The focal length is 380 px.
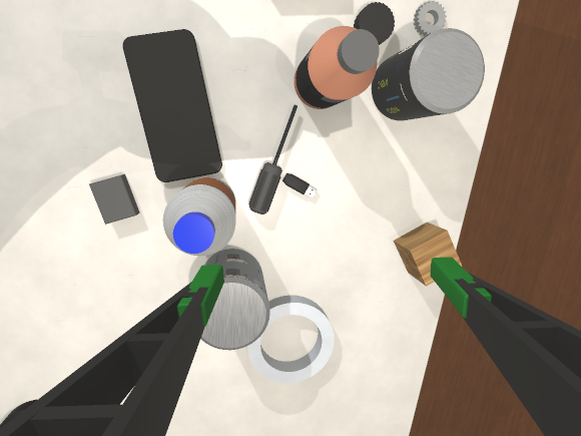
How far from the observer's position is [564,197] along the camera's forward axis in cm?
157.7

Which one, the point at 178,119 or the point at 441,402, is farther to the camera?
the point at 441,402

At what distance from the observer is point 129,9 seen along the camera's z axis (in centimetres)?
40.0

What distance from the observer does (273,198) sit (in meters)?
0.46

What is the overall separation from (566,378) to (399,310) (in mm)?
448

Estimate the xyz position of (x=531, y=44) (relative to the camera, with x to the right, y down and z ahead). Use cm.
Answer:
(91.4, -65.7, 143.8)

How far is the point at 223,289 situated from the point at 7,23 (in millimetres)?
338

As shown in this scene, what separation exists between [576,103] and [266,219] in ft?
5.37

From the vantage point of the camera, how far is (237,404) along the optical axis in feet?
1.63

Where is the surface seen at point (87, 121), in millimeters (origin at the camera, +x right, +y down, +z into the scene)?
(-215, -102, 414)

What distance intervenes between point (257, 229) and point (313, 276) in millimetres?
92

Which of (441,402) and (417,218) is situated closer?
(417,218)

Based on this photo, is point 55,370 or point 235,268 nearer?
point 235,268

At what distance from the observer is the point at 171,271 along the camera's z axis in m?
0.46

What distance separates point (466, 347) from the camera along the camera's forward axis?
1.64 m

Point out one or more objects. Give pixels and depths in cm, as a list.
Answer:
- plug (300,185): 44.7 cm
- block (114,198): 41.4 cm
- can (237,302): 35.7 cm
- bottle (197,225): 28.8 cm
- phone (173,104): 41.4 cm
- screwdriver (268,177): 42.8 cm

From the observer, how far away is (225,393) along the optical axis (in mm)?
493

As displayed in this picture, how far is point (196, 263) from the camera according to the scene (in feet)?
1.50
